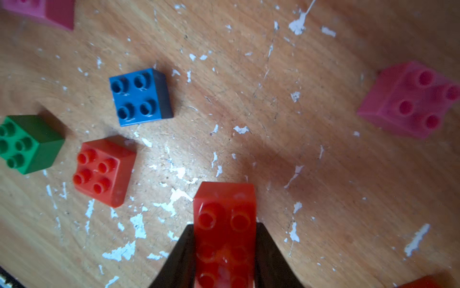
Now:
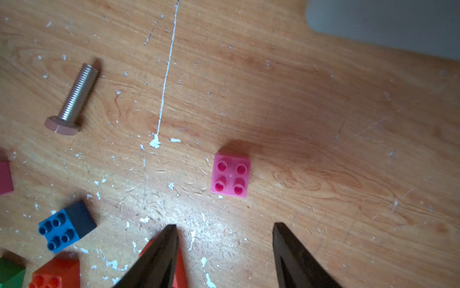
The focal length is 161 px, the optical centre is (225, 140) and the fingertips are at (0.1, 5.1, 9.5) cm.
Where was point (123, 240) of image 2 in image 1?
[202, 146]
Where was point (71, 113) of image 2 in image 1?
out of view
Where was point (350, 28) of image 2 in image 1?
out of view
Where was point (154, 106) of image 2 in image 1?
out of view
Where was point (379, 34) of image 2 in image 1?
out of view
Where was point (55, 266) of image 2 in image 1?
[109, 147]
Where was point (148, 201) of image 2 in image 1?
[254, 107]
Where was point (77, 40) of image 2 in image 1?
out of view
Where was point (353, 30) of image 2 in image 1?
out of view
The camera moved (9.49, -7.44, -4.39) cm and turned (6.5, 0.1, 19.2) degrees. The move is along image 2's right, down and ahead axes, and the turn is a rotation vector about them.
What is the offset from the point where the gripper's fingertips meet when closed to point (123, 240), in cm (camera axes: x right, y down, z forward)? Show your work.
Same point in image 1: (202, 146)
Lens distortion: small
Corrected for the turn = (202, 146) rotated by (-6.5, -0.1, -19.2) degrees = (208, 172)
Disparity in x = 208 - 123 = 85 px
Pixels from centre = 208 - 225 = -17 px
Depth = (focal length * move right - pixels from centre * move ahead) / disparity = (161 * 9.49 - (-17) * (-4.39)) / 85 = (1527.89 - 74.63) / 85 = 1453.26 / 85 = 17.1 cm
Right of the camera: about -10.8 cm
Down from the camera: about 9.8 cm
Offset = (right, down, depth) - fingertips = (-10.8, 9.8, 17.1) - (0.1, 5.1, 9.5) = (-10.9, 4.7, 7.6) cm
Between the fingers? no
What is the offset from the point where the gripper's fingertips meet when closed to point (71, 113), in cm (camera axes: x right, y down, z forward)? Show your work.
Same point in image 1: out of view, so can't triangulate
Depth: about 15.2 cm
Right of the camera: about -14.5 cm
Down from the camera: about -2.3 cm
Offset = (right, down, depth) - fingertips = (-14.5, -2.3, 15.2) - (0.1, 5.1, 9.5) = (-14.6, -7.4, 5.7) cm
Between the fingers? no
